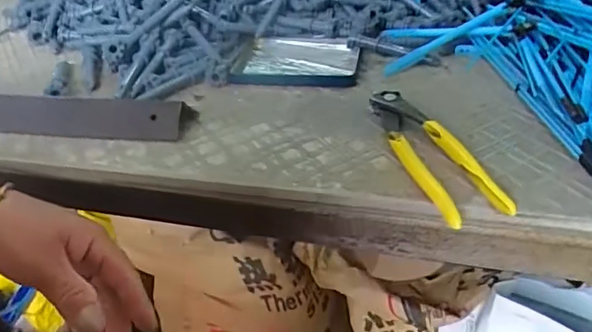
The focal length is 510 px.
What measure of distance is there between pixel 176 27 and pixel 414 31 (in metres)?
0.259

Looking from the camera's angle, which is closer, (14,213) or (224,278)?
(14,213)

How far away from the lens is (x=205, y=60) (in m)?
0.522

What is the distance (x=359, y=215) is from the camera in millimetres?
372

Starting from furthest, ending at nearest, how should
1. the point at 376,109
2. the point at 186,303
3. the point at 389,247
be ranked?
the point at 186,303, the point at 376,109, the point at 389,247

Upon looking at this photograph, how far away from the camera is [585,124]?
35.4 cm

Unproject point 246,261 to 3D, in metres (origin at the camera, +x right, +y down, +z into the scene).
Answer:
(-0.073, 0.141, 0.762)

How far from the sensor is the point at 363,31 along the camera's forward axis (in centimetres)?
53.5

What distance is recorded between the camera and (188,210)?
41.6 cm

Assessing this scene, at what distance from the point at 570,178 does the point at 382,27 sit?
11.25 inches

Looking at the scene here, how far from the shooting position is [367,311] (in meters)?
0.691

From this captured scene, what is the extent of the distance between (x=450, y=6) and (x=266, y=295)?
500 mm

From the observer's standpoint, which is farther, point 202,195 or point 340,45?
point 340,45

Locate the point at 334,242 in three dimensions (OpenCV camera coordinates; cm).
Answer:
(2.9, 5.9, 39.5)

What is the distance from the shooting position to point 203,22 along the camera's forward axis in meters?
0.570

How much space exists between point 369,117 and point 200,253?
1.361 feet

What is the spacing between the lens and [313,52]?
0.548 metres

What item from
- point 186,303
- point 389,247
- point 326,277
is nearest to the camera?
point 389,247

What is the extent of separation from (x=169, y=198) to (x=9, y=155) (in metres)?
0.147

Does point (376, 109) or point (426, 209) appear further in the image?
point (376, 109)

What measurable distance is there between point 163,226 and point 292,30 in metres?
0.314

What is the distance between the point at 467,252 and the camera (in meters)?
0.367

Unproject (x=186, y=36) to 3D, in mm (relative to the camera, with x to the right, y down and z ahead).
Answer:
(-119, -141, 549)
